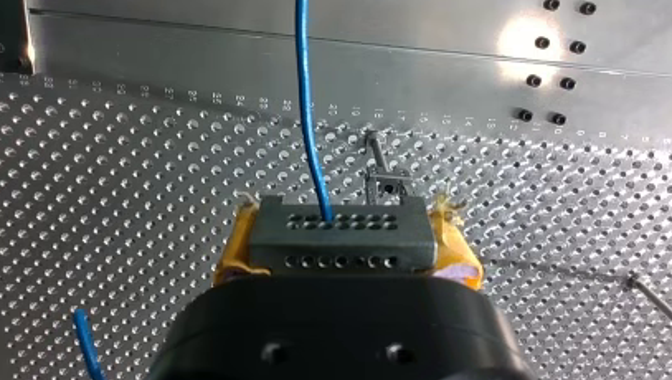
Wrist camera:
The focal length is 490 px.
what is distance of the spot at (567, 332) to the camera
[inches] -> 20.3
what is distance of the spot at (411, 164) to the camera
[inches] -> 17.5
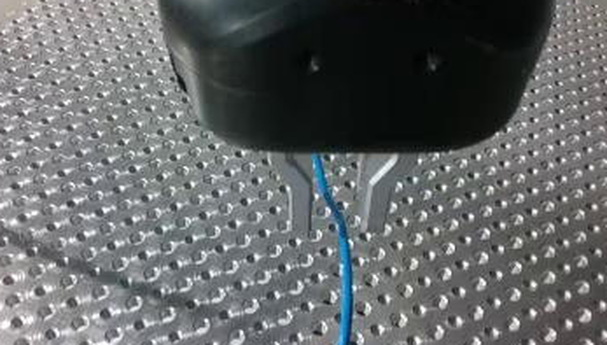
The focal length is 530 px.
what is distance of the spot at (293, 286) to the camera
[inches] -> 11.9
what is distance of the spot at (63, 249) to the camera
[inches] -> 12.1
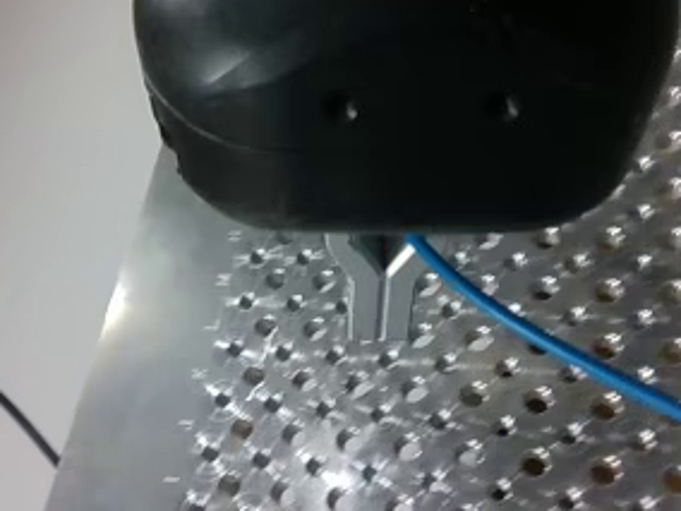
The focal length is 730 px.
what is distance of the spot at (586, 445) to the camera
[inches] -> 8.8
what is distance of the spot at (92, 272) to the camera
[inches] -> 48.6
